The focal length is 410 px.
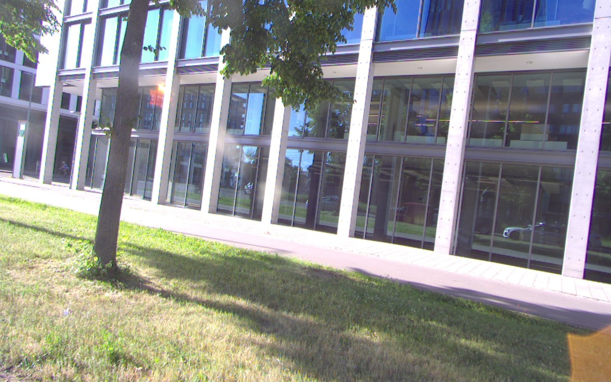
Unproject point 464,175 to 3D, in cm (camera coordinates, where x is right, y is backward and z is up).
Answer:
(599, -1509, 56)

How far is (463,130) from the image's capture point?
13336 mm

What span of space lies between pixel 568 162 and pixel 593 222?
1998mm

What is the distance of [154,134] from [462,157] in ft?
60.6

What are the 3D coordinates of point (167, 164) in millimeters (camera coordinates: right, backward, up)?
(-7265, -21697, 1322)

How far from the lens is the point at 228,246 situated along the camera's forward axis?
10297mm

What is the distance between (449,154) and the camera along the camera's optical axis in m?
13.5

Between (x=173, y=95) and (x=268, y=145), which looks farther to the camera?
(x=173, y=95)

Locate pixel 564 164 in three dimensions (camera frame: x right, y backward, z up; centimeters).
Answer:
(870, -1335, 84)

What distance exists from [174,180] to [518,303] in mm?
20233

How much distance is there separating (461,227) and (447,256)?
400 centimetres

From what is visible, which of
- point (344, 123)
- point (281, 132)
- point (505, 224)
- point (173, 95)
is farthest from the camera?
point (344, 123)

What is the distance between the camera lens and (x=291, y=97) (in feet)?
21.7

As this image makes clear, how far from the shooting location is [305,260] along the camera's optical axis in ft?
30.8

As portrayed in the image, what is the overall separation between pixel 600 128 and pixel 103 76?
25537 mm

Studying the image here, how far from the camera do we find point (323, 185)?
20.7 meters

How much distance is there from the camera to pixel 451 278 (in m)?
9.27

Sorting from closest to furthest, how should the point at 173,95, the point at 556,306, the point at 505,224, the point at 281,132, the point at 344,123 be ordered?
the point at 556,306, the point at 505,224, the point at 281,132, the point at 173,95, the point at 344,123

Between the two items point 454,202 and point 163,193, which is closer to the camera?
point 454,202

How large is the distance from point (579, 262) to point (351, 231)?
7.37m

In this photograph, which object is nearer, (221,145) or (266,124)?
(221,145)

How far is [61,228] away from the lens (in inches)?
362

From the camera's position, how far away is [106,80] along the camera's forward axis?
25296 mm
